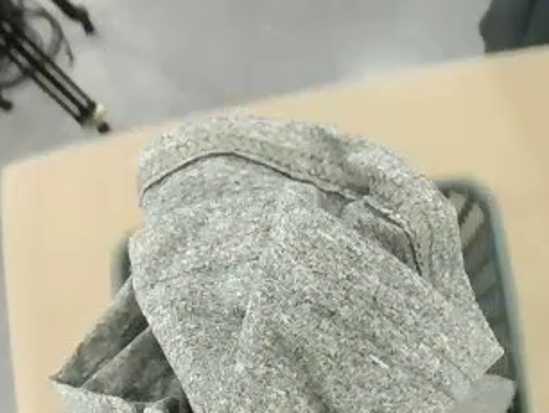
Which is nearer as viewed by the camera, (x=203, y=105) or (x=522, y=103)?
(x=522, y=103)

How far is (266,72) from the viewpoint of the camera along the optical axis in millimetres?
1472

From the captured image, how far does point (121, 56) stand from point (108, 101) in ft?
0.40

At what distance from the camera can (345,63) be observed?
1451 mm

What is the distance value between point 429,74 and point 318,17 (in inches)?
41.00

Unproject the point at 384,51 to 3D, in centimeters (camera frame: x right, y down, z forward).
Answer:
(25.3, -35.5, 144.8)

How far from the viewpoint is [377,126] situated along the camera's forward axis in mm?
504

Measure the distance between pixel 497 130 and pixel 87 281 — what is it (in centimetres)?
34.5

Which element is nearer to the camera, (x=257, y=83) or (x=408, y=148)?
(x=408, y=148)

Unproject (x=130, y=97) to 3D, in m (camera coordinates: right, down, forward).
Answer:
(-0.339, -0.262, 1.513)

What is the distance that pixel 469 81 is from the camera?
504 mm

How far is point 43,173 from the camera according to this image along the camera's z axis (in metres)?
0.53

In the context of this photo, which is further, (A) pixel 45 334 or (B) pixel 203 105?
(B) pixel 203 105

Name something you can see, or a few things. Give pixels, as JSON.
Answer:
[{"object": "grey tee", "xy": [286, 349]}]

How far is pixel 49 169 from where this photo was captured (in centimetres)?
53.3

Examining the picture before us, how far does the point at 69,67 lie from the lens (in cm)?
157.0

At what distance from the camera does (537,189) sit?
0.47 meters

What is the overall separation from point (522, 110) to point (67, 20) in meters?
1.40
